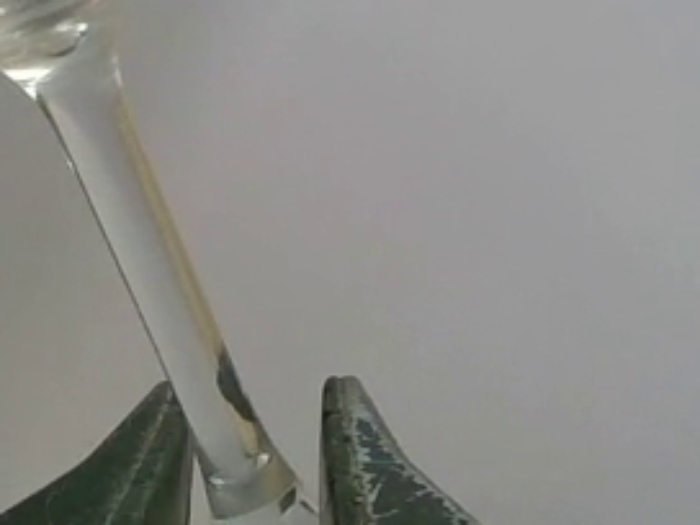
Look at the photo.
| the spot at (523, 428) depth | 32.1 inches |
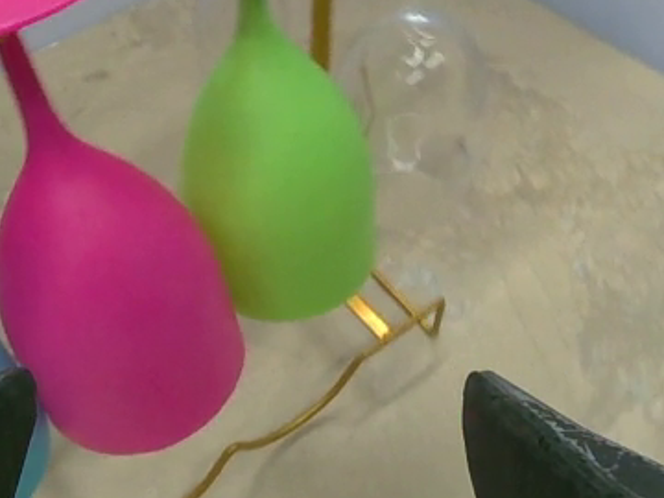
| the spot at (581, 480) depth | 3.6 inches |
